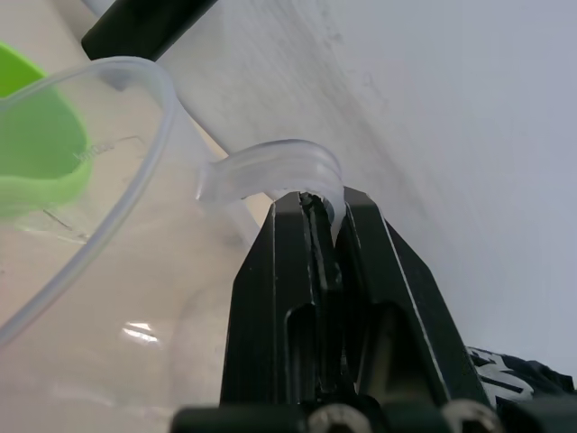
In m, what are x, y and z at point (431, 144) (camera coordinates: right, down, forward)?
(0.257, -0.123, 0.633)

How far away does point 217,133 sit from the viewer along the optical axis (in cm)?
66.0

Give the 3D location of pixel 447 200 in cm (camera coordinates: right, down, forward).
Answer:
(31.1, -2.5, 69.0)

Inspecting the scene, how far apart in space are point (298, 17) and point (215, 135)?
24.9 centimetres

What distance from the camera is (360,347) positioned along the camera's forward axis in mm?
64

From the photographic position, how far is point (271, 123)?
63.9 centimetres

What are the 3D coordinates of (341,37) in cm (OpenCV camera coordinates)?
(8.2, -27.6, 55.2)

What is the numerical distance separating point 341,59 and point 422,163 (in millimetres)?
242

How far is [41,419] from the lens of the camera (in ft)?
0.598

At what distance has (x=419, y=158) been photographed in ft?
2.131

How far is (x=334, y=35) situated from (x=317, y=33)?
2.7 centimetres

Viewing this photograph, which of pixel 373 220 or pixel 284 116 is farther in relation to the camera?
pixel 284 116

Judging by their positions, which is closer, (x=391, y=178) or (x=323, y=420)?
(x=323, y=420)

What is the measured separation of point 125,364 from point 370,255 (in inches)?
7.60

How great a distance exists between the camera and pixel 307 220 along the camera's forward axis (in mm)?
73

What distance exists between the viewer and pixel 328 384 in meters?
0.068

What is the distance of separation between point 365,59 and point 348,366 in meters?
0.582

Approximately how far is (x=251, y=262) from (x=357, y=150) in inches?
24.19

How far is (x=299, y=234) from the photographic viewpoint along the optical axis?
68mm

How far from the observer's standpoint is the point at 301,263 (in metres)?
0.064

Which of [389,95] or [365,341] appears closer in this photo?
[365,341]
